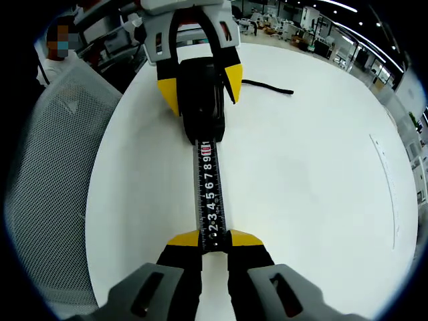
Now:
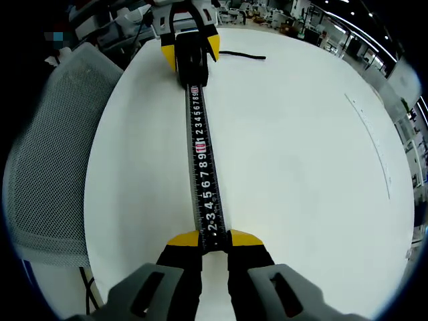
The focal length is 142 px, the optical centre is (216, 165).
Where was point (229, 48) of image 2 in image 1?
[247, 73]
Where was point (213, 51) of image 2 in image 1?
[232, 88]
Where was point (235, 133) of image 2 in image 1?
[255, 222]
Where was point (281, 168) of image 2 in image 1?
[298, 258]
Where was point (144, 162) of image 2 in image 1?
[147, 247]
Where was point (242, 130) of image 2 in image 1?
[263, 217]
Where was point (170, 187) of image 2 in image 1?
hidden
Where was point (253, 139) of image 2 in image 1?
[274, 229]
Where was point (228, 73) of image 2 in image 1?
[249, 118]
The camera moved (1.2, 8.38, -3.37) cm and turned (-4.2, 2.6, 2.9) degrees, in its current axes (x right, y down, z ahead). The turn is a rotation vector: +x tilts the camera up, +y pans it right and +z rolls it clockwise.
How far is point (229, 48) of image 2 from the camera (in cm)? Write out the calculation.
Same point in image 1: (247, 73)
Lens distortion: too large to triangulate
Estimated depth ~ 26.8 cm
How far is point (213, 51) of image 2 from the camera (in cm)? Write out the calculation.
Same point in image 1: (232, 88)
Lens distortion: too large to triangulate
Estimated depth ~ 16.9 cm
